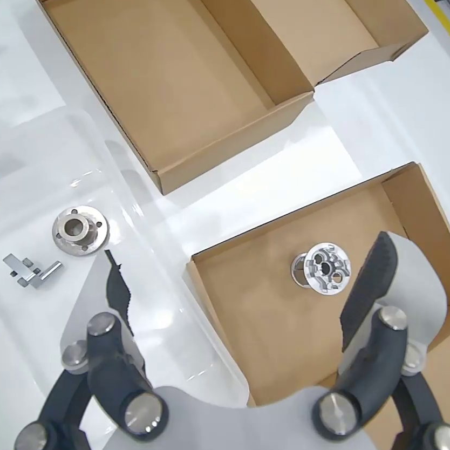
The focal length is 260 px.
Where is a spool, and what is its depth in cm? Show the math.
Position in the image: (323, 276)
Edge pixels: (313, 290), (331, 242)
Span in pixels = √((331 - 313)² + (290 - 242)²) = 51 px
Physical span ≈ 5.6 cm
Distance from the camera = focal length × physical span / span in pixels = 260 × 5.6 / 51 = 28.5 cm
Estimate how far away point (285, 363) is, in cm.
31.6
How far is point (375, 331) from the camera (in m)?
0.073
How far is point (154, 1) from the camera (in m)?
0.345
